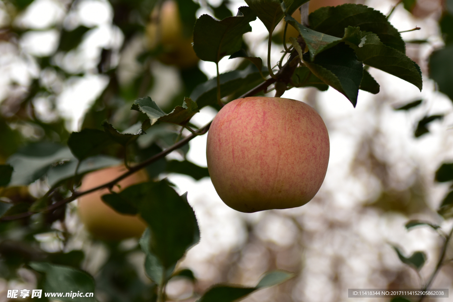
Q1. At what distance from the camera does the green leaf at (x=356, y=19) appear?
(a) 11.2 inches
(b) 6.5 inches
A1. a

Q2. I'm curious how wide the apple at (x=266, y=153) is.
(a) 2.8 inches
(b) 1.8 inches
A2. a

Q3. What's the length of the vector from the apple at (x=266, y=153) to the green leaf at (x=356, y=19)?
(a) 2.0 inches
(b) 7.3 inches
(c) 3.9 inches
(d) 13.9 inches
A3. c

